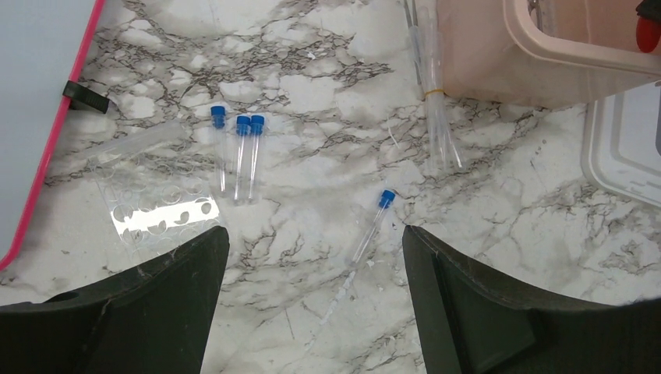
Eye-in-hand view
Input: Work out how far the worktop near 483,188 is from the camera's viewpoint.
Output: 38 centimetres
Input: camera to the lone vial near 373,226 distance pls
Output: 35 centimetres
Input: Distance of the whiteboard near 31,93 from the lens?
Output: 25 centimetres
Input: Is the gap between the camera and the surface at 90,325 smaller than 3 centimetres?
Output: no
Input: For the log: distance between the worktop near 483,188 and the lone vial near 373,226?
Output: 14 centimetres
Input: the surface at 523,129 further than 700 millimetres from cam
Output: no
